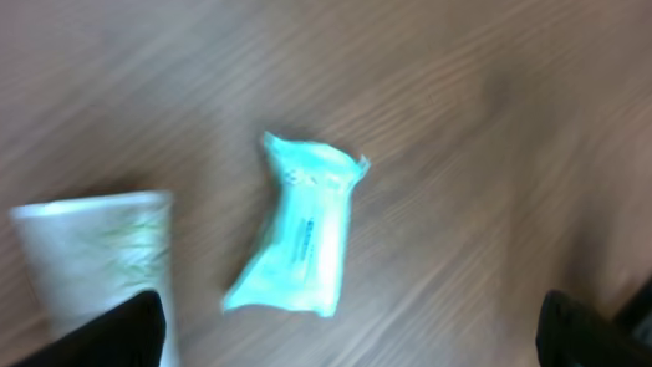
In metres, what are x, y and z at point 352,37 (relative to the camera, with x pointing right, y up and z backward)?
(0.021, 0.115, -0.316)

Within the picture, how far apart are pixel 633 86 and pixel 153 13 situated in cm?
48.5

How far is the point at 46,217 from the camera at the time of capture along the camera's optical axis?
0.262 meters

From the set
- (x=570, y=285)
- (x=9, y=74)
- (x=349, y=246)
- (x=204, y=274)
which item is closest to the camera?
(x=9, y=74)

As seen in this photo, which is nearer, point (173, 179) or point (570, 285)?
point (173, 179)

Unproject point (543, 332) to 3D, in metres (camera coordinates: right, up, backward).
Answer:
(0.049, -0.034, -0.090)

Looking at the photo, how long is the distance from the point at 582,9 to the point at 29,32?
0.472 metres

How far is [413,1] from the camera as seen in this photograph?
32.9 centimetres

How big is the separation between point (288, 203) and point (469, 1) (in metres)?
0.241

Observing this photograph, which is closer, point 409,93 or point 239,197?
point 239,197

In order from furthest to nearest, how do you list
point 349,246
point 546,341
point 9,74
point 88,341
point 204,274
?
point 349,246 > point 204,274 > point 9,74 > point 546,341 > point 88,341

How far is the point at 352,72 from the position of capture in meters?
0.320

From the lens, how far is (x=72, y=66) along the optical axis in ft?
0.848

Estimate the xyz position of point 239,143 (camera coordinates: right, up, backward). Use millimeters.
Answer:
(-63, 29, -298)

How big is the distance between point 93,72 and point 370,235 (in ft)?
0.765

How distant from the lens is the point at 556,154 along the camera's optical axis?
0.401m

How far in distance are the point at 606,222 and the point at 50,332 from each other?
0.523 meters

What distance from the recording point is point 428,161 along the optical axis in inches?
13.86

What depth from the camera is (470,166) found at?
1.204 feet

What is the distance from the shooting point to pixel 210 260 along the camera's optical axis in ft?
0.989

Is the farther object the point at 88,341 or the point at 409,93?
the point at 409,93

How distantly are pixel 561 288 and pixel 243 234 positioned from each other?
346 mm

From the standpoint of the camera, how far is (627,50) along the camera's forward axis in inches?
16.44
